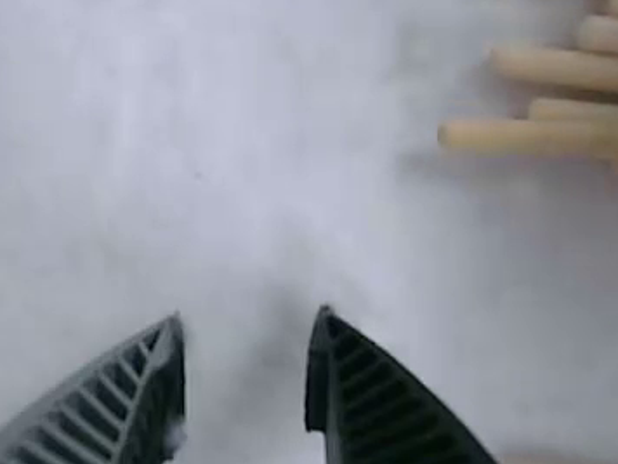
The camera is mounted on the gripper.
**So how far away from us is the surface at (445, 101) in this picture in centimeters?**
Estimated at 15.1 centimeters.

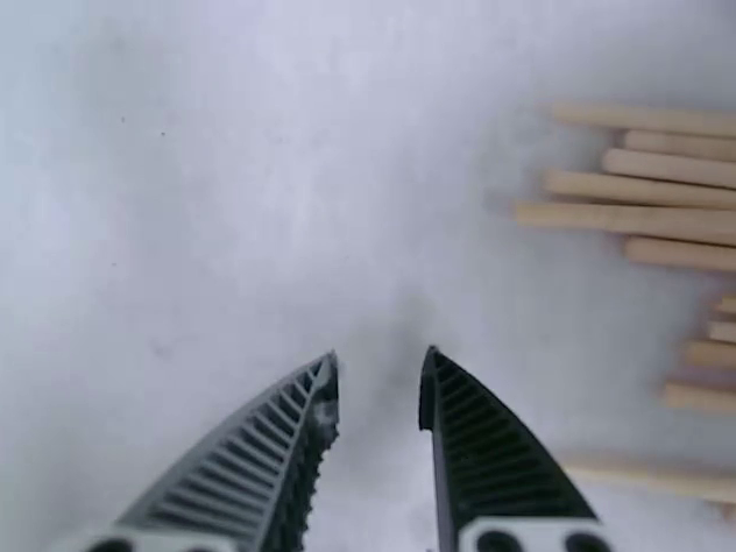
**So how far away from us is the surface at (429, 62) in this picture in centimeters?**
Estimated at 15.0 centimeters.

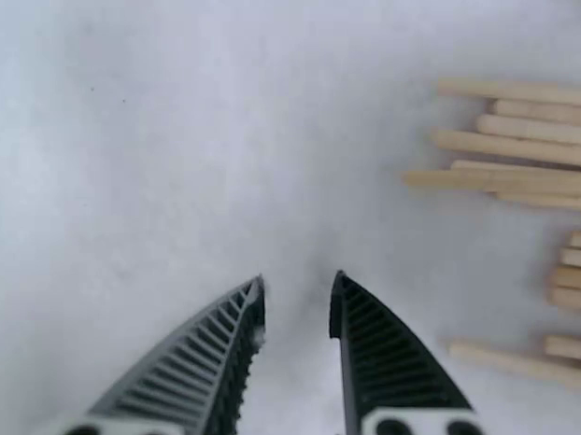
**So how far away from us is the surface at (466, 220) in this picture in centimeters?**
Estimated at 13.6 centimeters.

